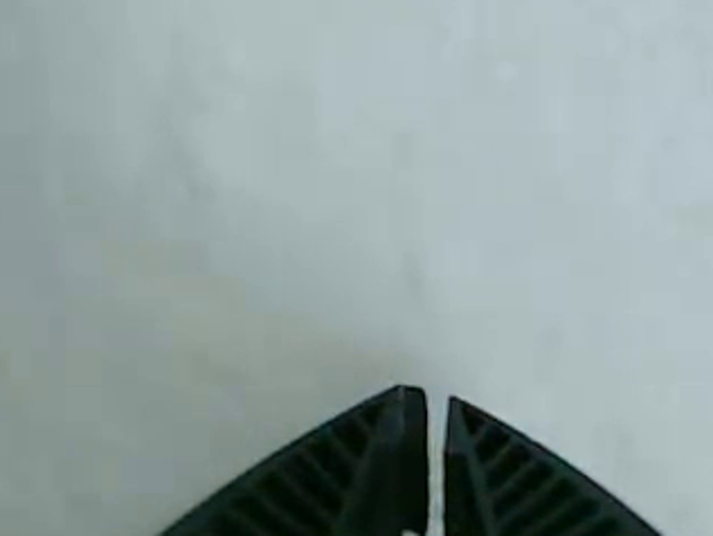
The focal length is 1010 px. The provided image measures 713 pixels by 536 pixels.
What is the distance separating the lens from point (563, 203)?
0.135 metres

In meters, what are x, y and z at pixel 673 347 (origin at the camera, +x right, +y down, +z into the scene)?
(0.042, 0.011, 0.132)

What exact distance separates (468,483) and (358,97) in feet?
0.185

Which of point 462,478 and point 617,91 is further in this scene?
point 617,91

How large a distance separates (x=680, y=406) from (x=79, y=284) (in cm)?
8.2

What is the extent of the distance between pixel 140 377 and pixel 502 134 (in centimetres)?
5.8

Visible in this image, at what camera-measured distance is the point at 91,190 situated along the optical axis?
5.62 inches

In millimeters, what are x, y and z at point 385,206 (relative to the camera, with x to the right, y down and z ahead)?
(4, -8, 138)

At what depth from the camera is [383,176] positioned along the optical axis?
0.138 m

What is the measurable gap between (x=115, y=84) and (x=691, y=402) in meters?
0.089

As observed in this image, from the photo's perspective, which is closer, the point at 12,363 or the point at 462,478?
the point at 462,478

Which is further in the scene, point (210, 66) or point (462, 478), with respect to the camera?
point (210, 66)

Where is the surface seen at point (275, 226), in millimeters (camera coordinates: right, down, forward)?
(-11, -6, 140)

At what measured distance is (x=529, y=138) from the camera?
0.449 feet

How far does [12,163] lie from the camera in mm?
144

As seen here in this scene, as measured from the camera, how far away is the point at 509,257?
0.135m

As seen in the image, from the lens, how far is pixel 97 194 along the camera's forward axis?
14.3cm

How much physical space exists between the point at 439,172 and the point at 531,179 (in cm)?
1.3

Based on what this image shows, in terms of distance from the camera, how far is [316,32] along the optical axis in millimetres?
141

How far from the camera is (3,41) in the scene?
5.74 inches

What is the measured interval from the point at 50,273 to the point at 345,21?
5.2 cm
